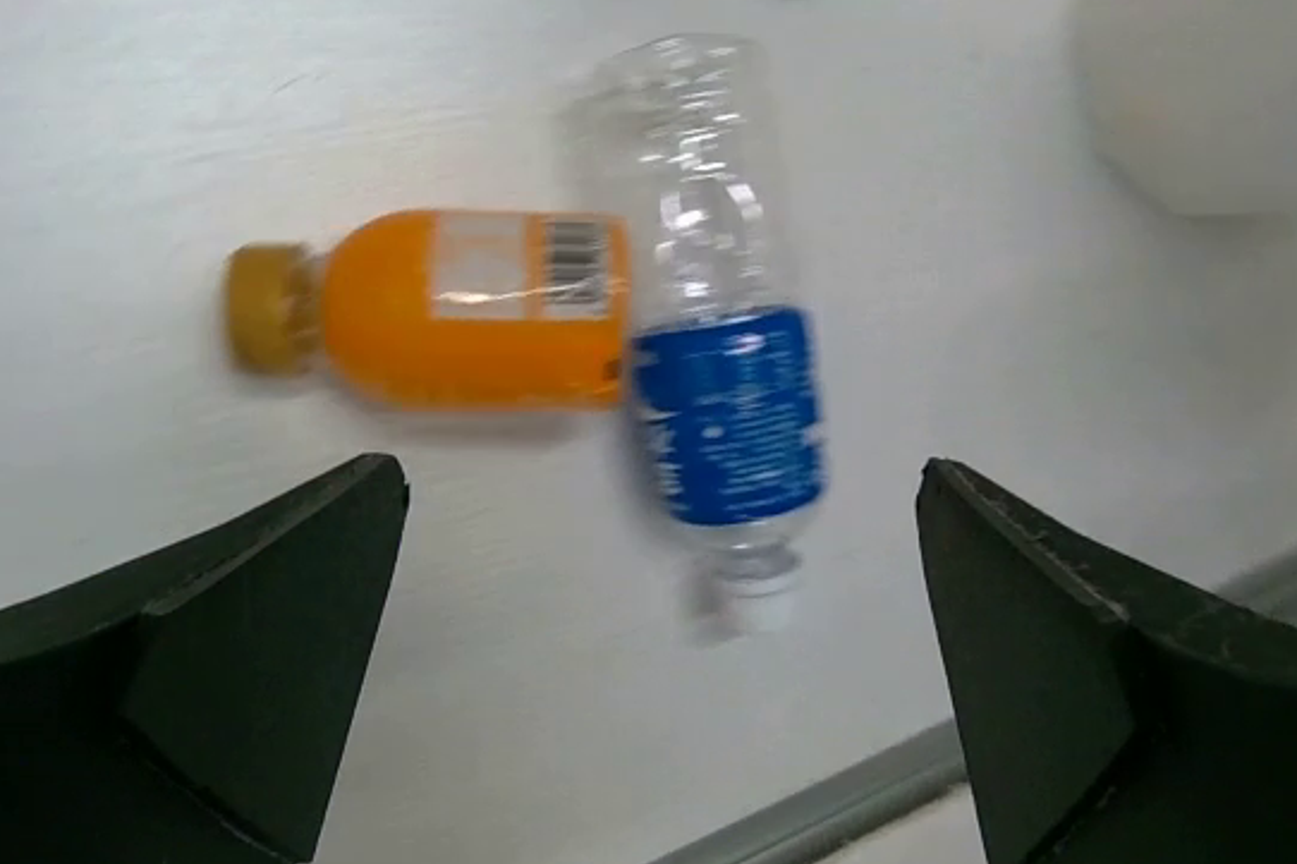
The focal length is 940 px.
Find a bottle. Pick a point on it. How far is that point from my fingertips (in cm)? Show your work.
Where the fingertips would meet: at (656, 479), depth ≈ 14.9 cm
Bottle: at (434, 309), depth ≈ 27.0 cm
Ahead = object depth - fingertip depth = 27.0 - 14.9 = 12.1 cm
Right of the fingertips ≈ -6.8 cm
Down from the fingertips ≈ -3.5 cm
Distance = √(ahead² + right² + down²) = √(12.1² + (-6.8)² + (-3.5)²) = 14.3 cm
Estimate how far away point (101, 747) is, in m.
0.076
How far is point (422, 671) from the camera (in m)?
0.326
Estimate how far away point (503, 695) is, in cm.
33.9
